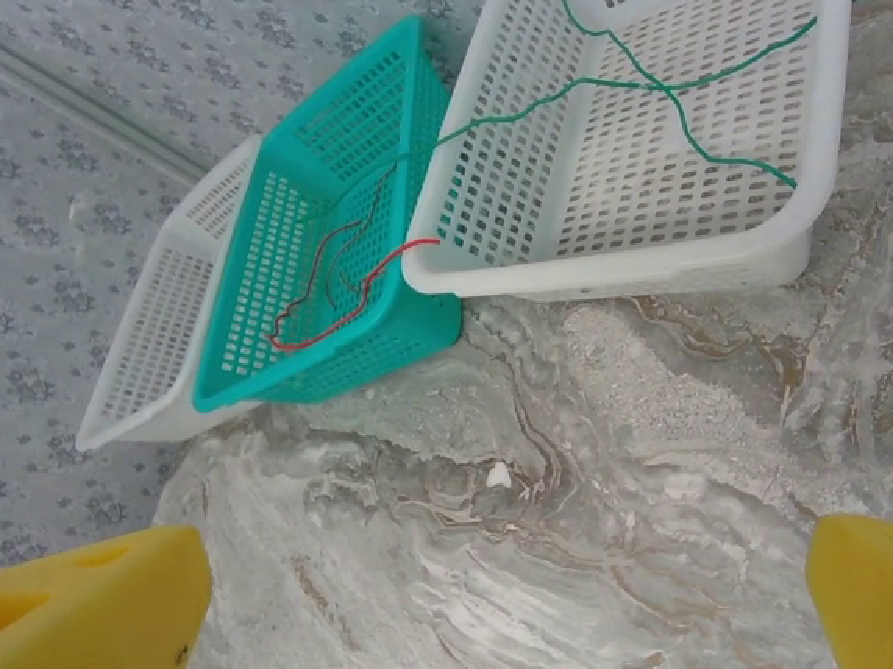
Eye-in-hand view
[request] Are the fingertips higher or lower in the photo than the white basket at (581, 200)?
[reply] Lower.
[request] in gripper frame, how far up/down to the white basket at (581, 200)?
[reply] 45 mm down.
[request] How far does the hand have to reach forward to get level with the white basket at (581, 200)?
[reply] Approximately 392 mm.
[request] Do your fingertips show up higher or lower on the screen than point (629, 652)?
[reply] Higher.
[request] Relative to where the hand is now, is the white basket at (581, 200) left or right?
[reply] Right.
